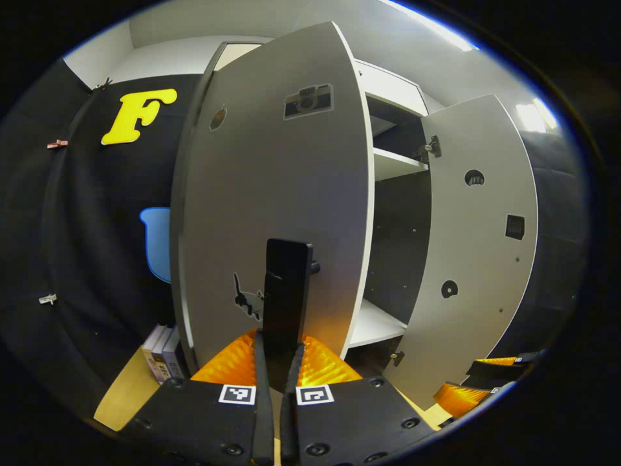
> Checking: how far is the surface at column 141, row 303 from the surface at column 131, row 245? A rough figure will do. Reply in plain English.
~212 millimeters
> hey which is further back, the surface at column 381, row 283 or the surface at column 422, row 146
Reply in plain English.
That's the surface at column 381, row 283.
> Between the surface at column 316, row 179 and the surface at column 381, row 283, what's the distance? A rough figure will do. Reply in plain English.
Approximately 441 millimeters.
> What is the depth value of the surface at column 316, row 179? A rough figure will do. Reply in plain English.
Its depth is about 135 millimeters.
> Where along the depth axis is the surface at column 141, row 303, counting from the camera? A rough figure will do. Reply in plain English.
Its depth is about 448 millimeters.
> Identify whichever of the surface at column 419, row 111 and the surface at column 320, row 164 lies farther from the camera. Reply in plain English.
The surface at column 419, row 111 lies farther out.
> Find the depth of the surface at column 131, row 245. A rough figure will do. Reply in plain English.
It's about 434 millimeters away.
